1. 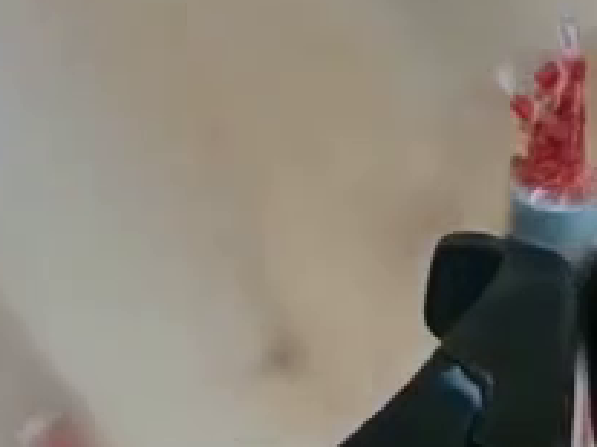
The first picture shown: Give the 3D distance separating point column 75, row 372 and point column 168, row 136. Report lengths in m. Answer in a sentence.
The Euclidean distance from point column 75, row 372 to point column 168, row 136 measures 0.055 meters.

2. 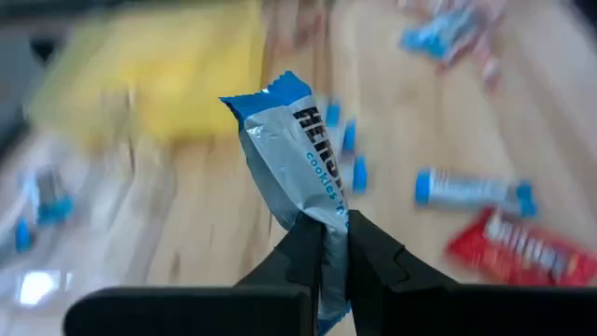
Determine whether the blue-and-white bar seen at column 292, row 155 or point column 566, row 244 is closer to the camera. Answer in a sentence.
Out of the blue-and-white bar seen at column 292, row 155 and point column 566, row 244, closest to the camera is the blue-and-white bar seen at column 292, row 155.

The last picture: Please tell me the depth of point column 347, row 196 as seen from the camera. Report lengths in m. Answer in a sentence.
The estimated depth of point column 347, row 196 from the camera is 0.286 meters.

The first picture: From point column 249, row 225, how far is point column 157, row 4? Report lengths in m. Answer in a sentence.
As the crow flies, point column 249, row 225 to point column 157, row 4 is 0.047 meters.

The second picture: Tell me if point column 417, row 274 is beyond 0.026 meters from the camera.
yes

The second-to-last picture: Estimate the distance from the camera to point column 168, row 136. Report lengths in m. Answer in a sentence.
In camera coordinates, point column 168, row 136 has a depth of 0.195 meters.

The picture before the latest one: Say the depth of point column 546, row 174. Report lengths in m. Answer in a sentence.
The distance between the camera and point column 546, row 174 comes out to 0.104 meters.

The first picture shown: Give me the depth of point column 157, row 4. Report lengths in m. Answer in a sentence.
Measured from the camera, point column 157, row 4 is 0.187 meters away.

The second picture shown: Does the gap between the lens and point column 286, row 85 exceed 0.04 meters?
yes

